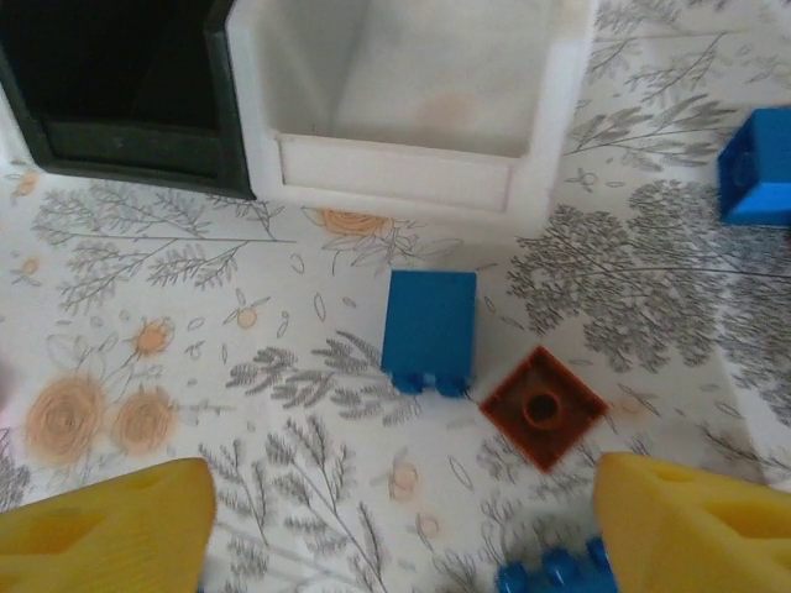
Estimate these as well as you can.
The approach depth from the fingertips to the blue lego at (429,326) is about 81 millimeters.
To point right at the black bin at (119,85), I need to shift 151 millimeters to the left and 66 millimeters up.
Projected onto the approach axis, the distance from the fingertips to the white bin at (427,110) comes to 183 millimeters.
Aiming the end effector at the blue brick at (564,573) requires, in the camera image, a move down.
The lateral move that lines the hand up with the white bin at (427,110) is 14 millimeters to the right.
In the photo, the blue brick at (564,573) is found to the right of the gripper.
